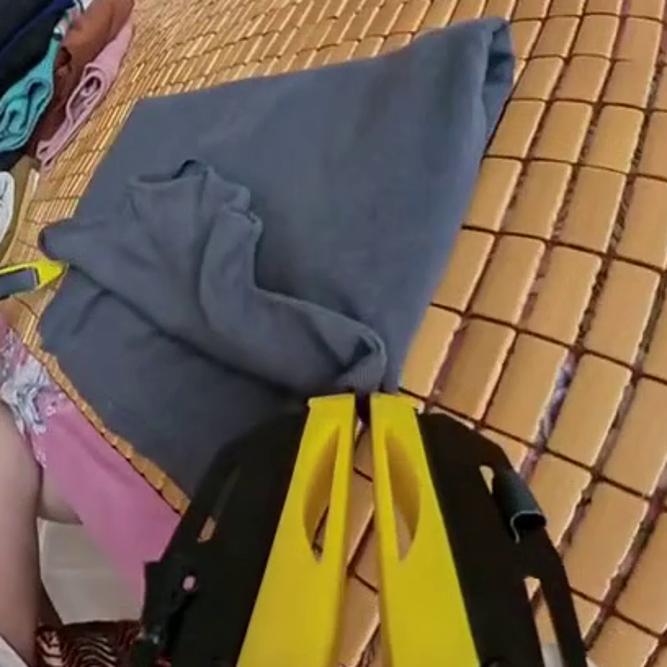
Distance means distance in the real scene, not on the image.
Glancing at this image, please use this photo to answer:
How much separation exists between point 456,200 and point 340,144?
80mm

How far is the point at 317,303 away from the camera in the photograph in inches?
8.10

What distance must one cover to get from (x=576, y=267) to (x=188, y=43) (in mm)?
569

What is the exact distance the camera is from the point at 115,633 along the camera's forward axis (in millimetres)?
444

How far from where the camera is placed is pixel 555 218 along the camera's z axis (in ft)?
0.574

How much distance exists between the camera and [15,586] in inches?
15.21

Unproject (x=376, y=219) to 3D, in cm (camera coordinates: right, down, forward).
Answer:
(1.9, -5.1, 20.4)

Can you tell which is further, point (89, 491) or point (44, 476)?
point (44, 476)

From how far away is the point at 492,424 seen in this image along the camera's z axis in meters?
0.161

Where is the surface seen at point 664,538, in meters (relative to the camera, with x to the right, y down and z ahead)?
(0.107, 0.063, 0.114)

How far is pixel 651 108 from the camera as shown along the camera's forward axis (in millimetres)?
164

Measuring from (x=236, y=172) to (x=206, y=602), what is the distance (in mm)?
269

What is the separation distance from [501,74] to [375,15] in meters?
0.167

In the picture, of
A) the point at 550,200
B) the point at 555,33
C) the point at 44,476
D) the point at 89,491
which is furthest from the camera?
the point at 44,476

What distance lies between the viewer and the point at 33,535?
444 millimetres

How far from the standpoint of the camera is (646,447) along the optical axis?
12.8 cm

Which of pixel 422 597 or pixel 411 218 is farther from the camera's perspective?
pixel 411 218

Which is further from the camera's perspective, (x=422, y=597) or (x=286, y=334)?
(x=286, y=334)

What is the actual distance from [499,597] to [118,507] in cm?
29.9

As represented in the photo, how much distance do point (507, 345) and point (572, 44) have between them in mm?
175

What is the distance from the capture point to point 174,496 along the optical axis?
0.253 metres

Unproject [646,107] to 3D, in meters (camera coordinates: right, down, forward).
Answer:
(0.137, -0.107, 0.166)

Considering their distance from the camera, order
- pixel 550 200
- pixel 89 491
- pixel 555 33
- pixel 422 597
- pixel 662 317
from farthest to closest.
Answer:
pixel 89 491 → pixel 555 33 → pixel 550 200 → pixel 662 317 → pixel 422 597
